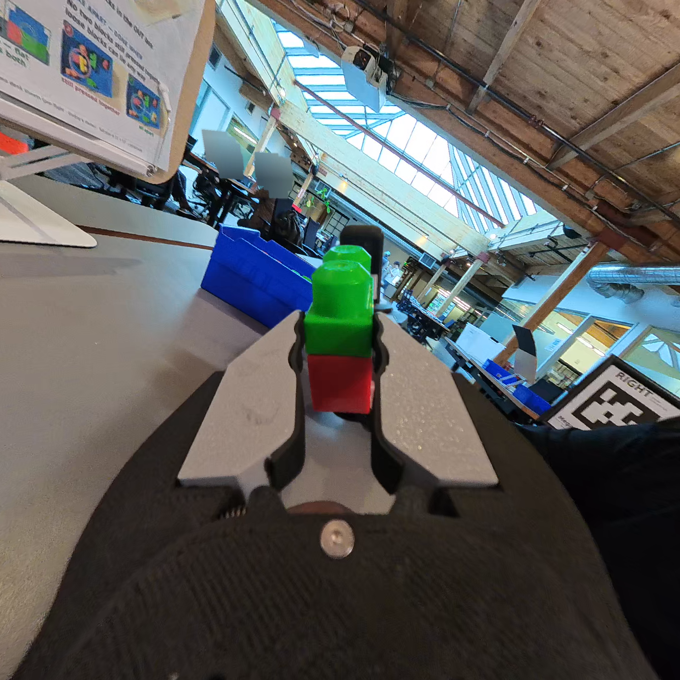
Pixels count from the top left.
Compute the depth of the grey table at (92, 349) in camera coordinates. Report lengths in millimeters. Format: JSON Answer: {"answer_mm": 224}
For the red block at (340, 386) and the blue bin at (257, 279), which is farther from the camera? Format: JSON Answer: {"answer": "blue bin"}
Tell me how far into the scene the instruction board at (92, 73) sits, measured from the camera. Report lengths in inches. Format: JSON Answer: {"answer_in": 9.9}
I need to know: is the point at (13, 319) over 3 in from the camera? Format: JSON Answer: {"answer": true}
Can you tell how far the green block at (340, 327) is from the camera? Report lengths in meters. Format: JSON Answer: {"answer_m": 0.127}
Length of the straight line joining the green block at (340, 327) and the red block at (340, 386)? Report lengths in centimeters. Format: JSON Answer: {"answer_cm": 3.4}
